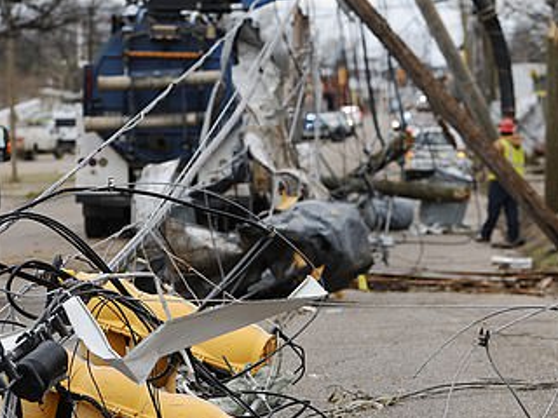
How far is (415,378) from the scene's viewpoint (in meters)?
9.98

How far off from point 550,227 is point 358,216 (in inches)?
191

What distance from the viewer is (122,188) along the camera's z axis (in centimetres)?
755

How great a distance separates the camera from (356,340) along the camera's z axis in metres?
12.0

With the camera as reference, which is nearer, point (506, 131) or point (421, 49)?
point (506, 131)

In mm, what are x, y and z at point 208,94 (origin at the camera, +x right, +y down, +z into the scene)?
(-954, -1543, 21775)

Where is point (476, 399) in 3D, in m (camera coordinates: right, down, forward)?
(1.12, 1.08, 9.16)

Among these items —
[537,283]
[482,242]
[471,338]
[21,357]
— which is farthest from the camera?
[482,242]

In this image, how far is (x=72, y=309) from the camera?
6.30 m

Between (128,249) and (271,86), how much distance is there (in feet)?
33.4

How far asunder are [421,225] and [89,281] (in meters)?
18.3

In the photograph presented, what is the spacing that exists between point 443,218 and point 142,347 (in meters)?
19.3

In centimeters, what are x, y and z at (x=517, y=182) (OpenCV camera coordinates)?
(272, -31, 1839)

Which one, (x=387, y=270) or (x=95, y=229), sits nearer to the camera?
(x=387, y=270)

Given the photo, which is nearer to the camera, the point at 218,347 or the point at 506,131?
the point at 218,347

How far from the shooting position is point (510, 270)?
17.7 meters

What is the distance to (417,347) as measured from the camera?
1146 cm

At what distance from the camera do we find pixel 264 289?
44.6 feet

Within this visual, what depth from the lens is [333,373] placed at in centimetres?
1035

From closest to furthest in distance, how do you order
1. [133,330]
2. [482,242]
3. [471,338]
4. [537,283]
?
1. [133,330]
2. [471,338]
3. [537,283]
4. [482,242]

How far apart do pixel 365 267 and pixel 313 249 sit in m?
0.88

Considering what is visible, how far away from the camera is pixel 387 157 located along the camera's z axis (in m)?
23.1

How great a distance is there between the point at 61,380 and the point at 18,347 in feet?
1.68
